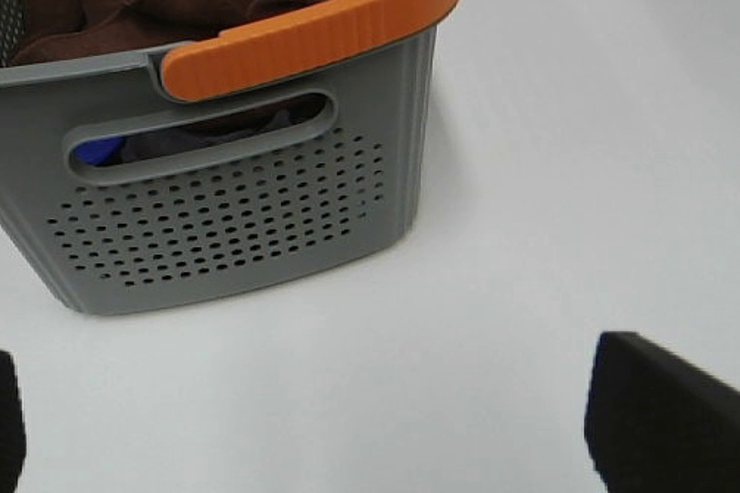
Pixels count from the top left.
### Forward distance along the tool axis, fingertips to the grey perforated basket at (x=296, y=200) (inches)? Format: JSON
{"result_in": 9.8}

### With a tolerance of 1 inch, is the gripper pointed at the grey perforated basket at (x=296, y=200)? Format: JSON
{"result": false}

